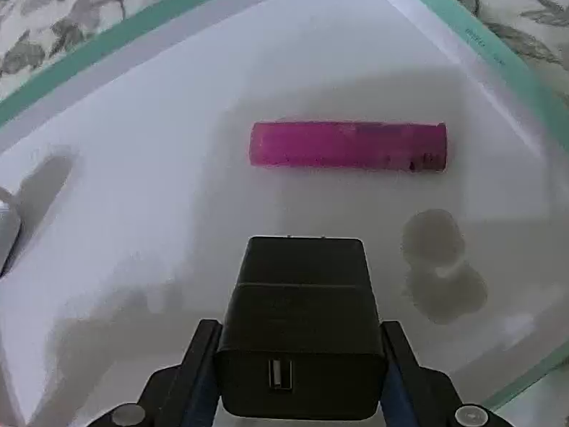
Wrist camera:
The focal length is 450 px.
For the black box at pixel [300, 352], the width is 0.038 meters.
